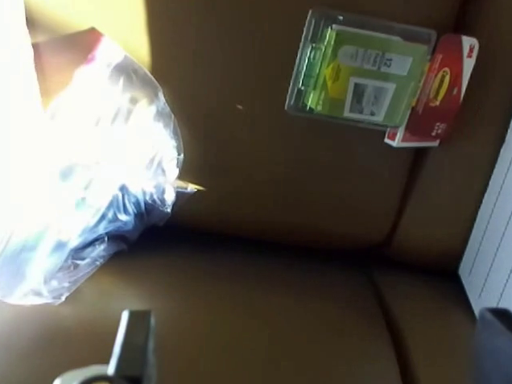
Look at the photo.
width of the green package	4.9 inches
the green package distance from lens	21.8 inches
